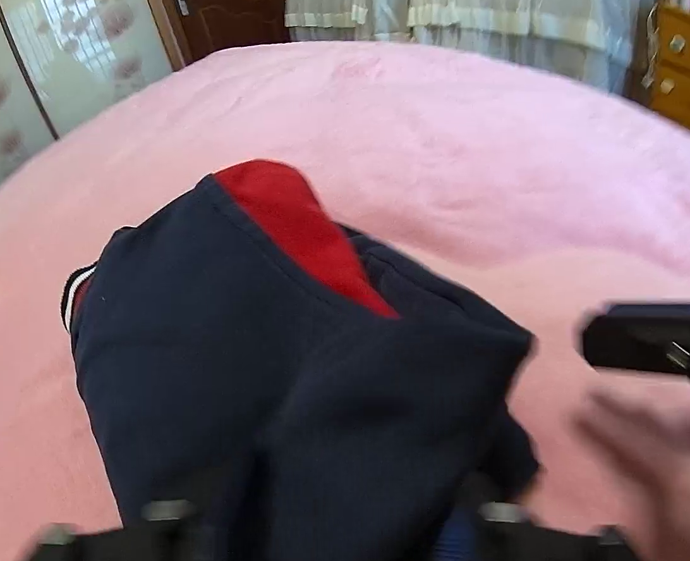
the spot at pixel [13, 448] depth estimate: 15.8 cm.
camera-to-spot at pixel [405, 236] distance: 22.4 cm.
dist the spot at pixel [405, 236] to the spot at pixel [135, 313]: 15.0 cm.
